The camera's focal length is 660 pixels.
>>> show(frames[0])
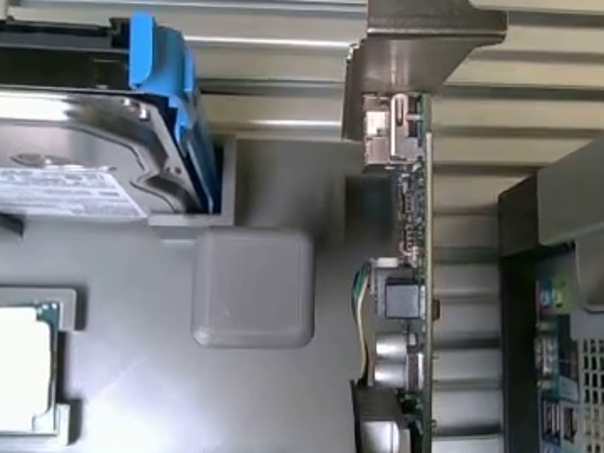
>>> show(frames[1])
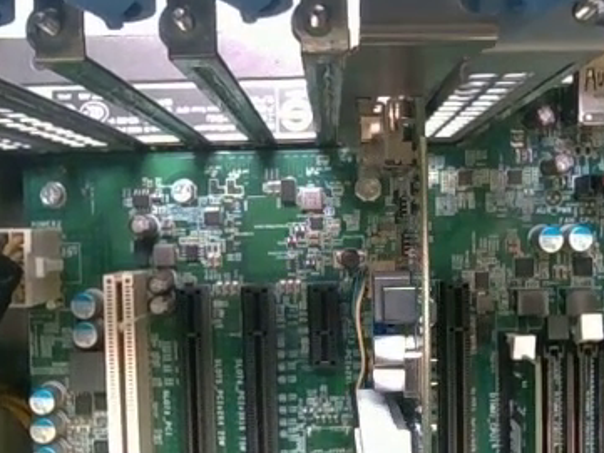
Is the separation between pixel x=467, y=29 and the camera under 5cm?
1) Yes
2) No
2
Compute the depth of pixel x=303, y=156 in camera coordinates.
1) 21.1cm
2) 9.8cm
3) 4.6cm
1
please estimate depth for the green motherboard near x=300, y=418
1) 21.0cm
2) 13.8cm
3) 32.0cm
1
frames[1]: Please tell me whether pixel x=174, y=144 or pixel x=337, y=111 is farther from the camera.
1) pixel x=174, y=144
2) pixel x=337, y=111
1
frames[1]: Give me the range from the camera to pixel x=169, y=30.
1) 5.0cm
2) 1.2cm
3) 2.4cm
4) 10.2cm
4
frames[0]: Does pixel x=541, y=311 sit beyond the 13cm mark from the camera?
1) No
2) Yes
2
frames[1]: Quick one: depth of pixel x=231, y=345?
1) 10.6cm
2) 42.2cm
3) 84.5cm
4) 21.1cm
4
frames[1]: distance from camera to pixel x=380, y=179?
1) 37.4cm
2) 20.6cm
2
